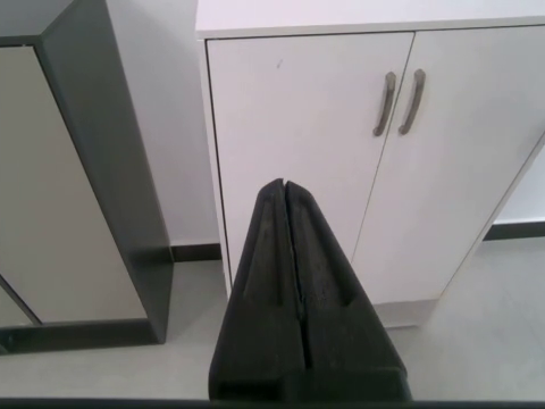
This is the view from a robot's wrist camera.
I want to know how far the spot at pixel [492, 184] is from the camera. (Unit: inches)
Its depth is about 29.9 in.
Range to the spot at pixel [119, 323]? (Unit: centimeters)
It's about 94.3 cm away.
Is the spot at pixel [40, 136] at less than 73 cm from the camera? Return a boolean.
true
